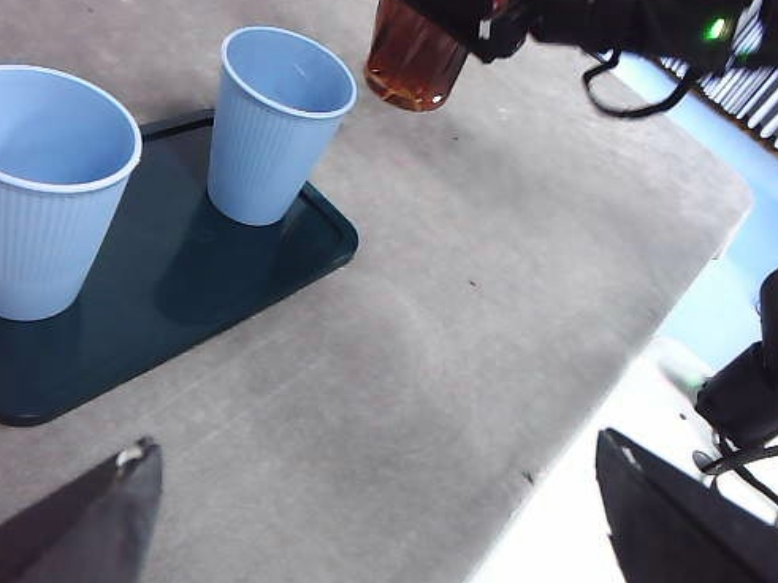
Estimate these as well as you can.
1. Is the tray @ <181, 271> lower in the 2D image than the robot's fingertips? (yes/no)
no
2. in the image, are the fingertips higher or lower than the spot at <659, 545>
higher
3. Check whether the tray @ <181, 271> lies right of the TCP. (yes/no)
no
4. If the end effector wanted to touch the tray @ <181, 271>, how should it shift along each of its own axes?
left 0.121 m / down 0.075 m / forward 0.304 m
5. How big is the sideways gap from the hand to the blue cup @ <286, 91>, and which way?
left 0.063 m
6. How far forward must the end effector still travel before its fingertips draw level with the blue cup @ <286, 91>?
0.381 m
